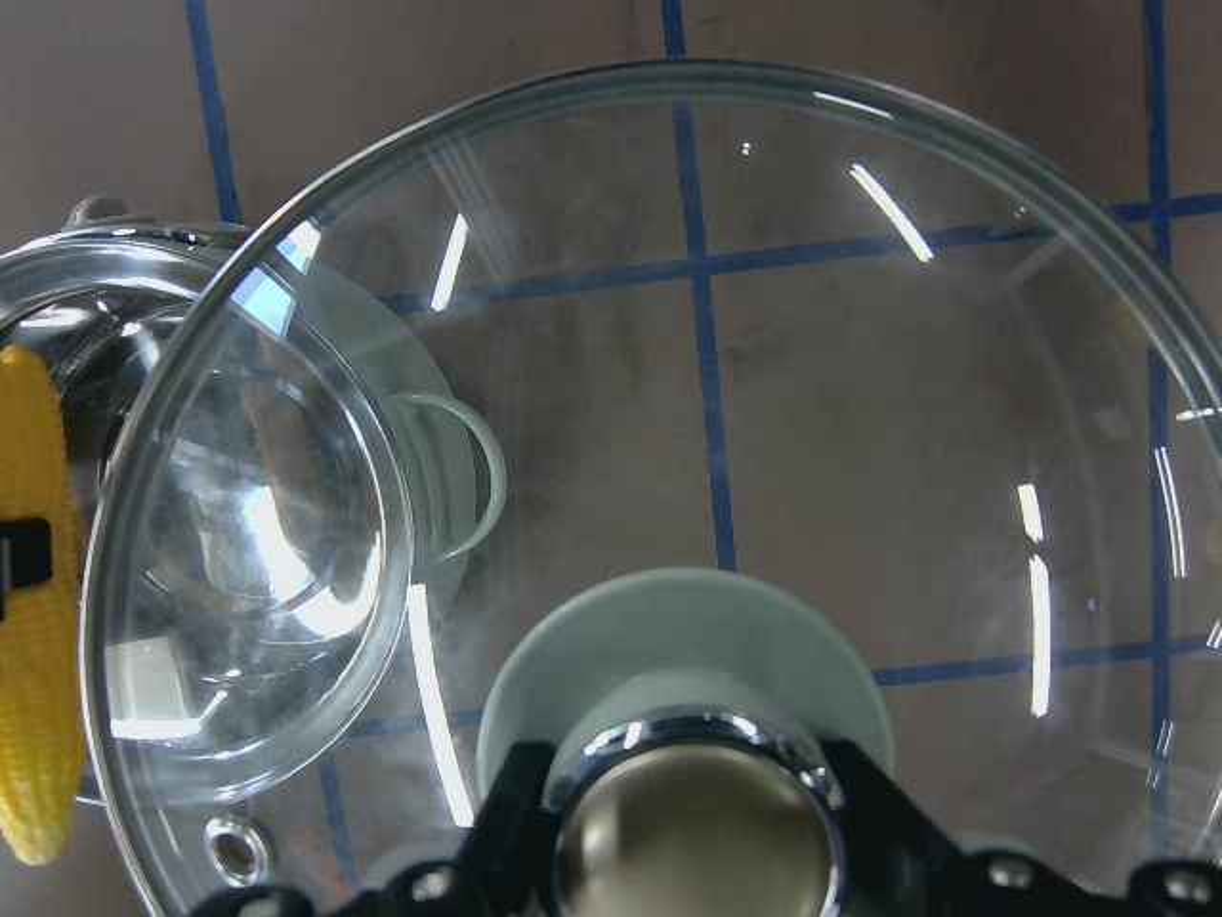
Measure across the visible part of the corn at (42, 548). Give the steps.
Actual size: about 18.8 cm
Opposite edges: (42, 365), (42, 862)
Size in the image = 862 - 365 = 497 px
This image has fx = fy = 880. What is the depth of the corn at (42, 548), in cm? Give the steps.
Depth = focal length * actual size / size in the image = 880 * 18.8 / 497 = 33.3 cm
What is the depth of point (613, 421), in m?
0.431
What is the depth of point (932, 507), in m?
0.476
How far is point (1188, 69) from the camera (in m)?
0.438
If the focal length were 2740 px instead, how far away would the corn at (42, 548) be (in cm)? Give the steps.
Depth = focal length * actual size / size in the image = 2740 * 18.8 / 497 = 103.6 cm
